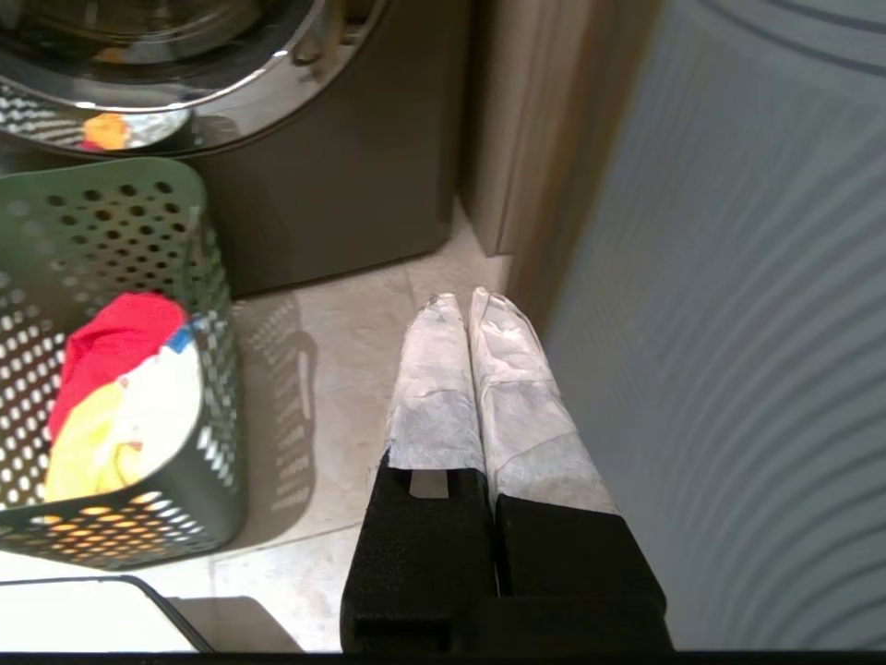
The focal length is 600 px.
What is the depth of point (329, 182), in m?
0.763
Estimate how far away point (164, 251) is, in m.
0.743
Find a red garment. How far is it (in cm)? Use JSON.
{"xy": [137, 321], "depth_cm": 76.1}
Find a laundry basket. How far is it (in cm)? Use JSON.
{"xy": [66, 236], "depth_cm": 69.7}
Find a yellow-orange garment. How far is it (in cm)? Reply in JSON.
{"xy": [95, 463], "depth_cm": 67.2}
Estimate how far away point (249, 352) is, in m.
0.865
